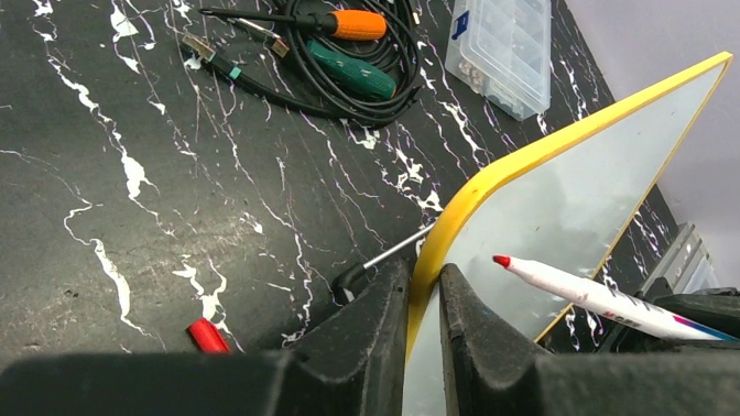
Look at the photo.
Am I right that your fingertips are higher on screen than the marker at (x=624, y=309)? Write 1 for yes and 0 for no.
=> 1.
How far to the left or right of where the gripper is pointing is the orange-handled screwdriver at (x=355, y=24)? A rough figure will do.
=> 0.06 m left, roughly.
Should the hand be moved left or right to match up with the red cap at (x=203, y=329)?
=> Left, I think.
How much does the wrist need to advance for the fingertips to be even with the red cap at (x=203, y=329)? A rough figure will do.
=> Roughly 0.05 m ahead of the tips.
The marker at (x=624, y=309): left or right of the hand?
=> Should be right.
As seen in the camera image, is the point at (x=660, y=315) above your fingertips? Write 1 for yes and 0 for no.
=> 0.
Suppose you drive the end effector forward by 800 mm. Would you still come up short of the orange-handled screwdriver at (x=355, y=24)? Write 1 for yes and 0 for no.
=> 0
